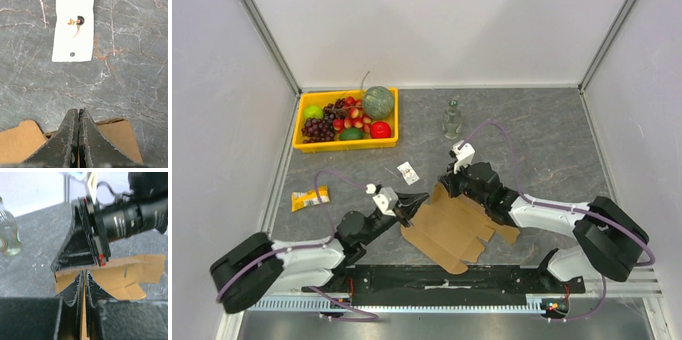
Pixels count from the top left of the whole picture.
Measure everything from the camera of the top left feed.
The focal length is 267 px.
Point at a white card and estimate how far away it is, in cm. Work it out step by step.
Position in the image: (74, 27)
Edges: (55, 27), (93, 28)
Size in pixels = √((93 − 55)² + (28 − 27)²) = 38 px
True size ≈ 4.3 cm
Depth = focal length × true size / size in pixels = 267 × 4.3 / 38 = 30.2 cm
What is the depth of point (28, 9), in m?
0.323
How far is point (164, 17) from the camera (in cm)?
27.8
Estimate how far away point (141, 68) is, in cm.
26.6
